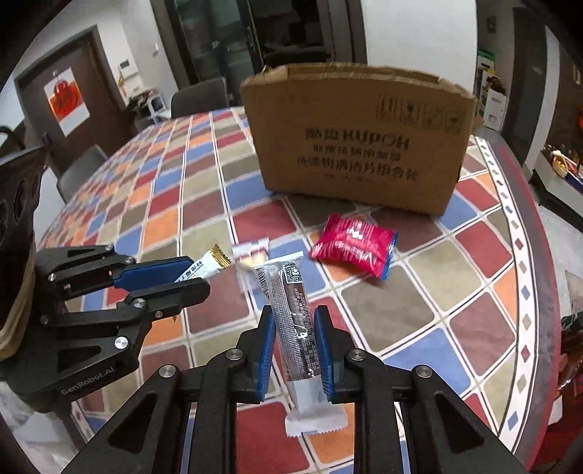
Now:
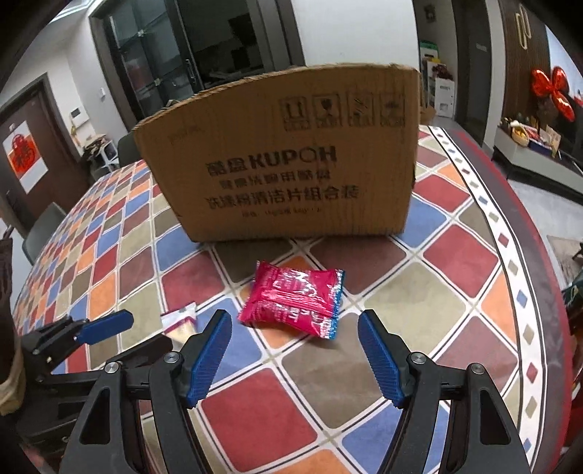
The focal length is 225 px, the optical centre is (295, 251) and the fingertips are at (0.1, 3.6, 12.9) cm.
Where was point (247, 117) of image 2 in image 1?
[350, 101]
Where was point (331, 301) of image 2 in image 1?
[386, 253]
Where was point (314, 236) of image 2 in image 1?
[374, 204]
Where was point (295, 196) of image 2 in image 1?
[370, 169]
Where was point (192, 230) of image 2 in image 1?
[272, 180]
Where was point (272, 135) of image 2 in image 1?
[365, 119]
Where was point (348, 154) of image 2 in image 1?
[417, 147]
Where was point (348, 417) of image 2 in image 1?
[388, 344]
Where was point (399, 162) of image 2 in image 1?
[451, 163]
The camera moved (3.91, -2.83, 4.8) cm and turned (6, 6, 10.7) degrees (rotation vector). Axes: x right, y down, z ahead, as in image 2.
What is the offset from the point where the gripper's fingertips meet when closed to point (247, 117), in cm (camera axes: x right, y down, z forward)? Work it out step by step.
Match in image 1: (350, 101)
Lens distortion: too large to triangulate
Depth ≈ 12.8 cm
Right of the camera ≈ -3.1 cm
Down from the camera ≈ -8.9 cm
From the fingertips = (right, down, depth) - fingertips = (-3.1, -8.9, 12.8) - (0.1, 3.6, 12.9) = (-3.2, -12.5, -0.1) cm
Between the fingers? no
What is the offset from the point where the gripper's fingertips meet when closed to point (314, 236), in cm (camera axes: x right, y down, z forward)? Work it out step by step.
Match in image 1: (374, 204)
Lens distortion: too large to triangulate
Depth ≈ 21.0 cm
Right of the camera = (x - centre x) * depth / focal length = (314 - 295) * 21.0 / 225 = 1.8 cm
Down from the camera = (y - centre y) * depth / focal length = (236 - 251) * 21.0 / 225 = -1.4 cm
From the fingertips = (right, down, depth) - fingertips = (1.8, -1.4, 21.0) - (0.1, 3.6, 12.9) = (1.7, -5.0, 8.1) cm
Between the fingers? no
